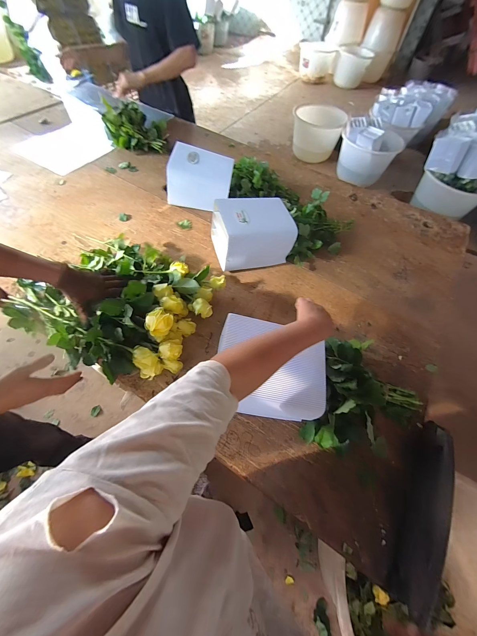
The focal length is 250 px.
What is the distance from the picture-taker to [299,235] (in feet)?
2.56

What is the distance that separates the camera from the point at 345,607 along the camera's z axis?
0.62 meters

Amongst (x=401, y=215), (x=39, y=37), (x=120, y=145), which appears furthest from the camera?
(x=39, y=37)

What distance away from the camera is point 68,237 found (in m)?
0.82

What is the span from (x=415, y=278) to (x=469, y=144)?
2.04m

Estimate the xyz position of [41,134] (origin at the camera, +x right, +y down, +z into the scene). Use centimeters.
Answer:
(-90.7, -84.3, 114.0)

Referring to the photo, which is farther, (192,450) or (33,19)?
(33,19)

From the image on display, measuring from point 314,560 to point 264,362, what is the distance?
45.44 inches

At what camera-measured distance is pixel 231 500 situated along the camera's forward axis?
1106 mm

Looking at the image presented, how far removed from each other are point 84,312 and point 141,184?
66.3 cm

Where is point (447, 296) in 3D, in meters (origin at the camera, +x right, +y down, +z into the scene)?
(0.646, -0.066, 0.765)

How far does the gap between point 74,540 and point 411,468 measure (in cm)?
62.3

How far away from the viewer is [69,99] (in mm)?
1117

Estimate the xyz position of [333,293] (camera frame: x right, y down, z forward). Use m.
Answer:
(0.290, -0.075, 0.758)

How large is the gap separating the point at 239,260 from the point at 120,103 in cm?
95.4

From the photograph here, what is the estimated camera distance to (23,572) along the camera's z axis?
106mm

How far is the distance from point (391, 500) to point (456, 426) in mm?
1360

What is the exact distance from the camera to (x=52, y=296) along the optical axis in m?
0.65

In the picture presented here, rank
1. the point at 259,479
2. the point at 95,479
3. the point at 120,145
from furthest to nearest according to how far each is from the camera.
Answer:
the point at 120,145, the point at 259,479, the point at 95,479

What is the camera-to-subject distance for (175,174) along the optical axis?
829mm

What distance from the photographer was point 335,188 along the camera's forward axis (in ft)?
3.46

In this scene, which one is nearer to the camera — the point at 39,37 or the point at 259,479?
the point at 259,479
